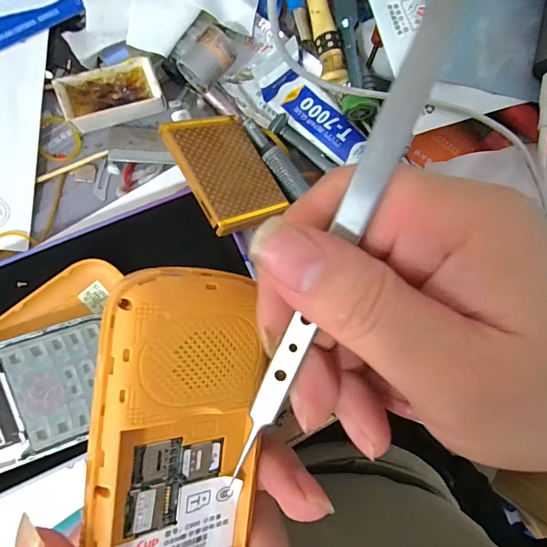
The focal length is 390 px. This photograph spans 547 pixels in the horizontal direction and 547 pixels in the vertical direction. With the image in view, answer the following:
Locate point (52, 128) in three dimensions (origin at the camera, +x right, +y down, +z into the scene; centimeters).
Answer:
(-11.5, -7.6, 21.2)

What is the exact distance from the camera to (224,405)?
4.71 inches

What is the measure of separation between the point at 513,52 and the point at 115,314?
244 mm

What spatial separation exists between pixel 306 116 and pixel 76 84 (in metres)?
0.117

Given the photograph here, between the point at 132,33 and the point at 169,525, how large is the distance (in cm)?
21.5

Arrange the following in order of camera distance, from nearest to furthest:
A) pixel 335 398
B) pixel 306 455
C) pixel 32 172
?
pixel 335 398, pixel 32 172, pixel 306 455

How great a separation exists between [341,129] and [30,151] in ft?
0.526

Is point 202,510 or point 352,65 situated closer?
point 202,510

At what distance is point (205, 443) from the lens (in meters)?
0.126

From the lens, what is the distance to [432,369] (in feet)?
0.294

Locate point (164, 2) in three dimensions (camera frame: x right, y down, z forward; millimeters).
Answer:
(-53, -133, 198)

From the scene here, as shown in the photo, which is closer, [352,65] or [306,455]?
[352,65]

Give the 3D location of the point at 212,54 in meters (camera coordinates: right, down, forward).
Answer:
(-0.029, -0.105, 0.191)

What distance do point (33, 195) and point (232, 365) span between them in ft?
0.511

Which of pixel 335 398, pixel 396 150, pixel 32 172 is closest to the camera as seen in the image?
pixel 396 150

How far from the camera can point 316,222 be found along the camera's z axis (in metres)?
0.104

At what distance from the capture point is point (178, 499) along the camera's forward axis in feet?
0.402

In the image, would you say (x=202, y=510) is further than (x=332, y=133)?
No

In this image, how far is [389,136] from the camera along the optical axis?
96mm

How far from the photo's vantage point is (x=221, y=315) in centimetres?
11.6

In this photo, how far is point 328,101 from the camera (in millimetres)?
218

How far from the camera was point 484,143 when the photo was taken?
21.5 cm
